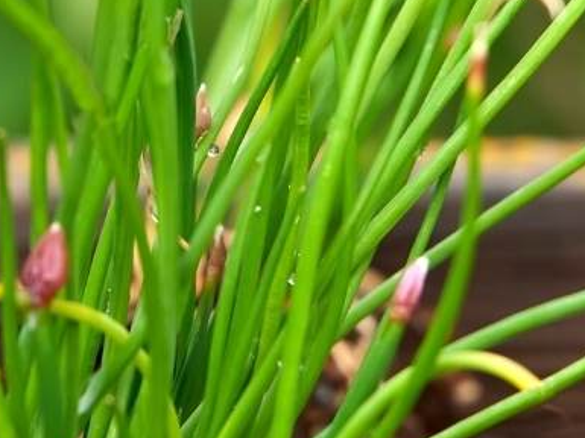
the pink flower bud at pixel [46, 268] actual length (cm)	1.3
the pink flower bud at pixel [46, 268] aperture needed (cm)	0.7
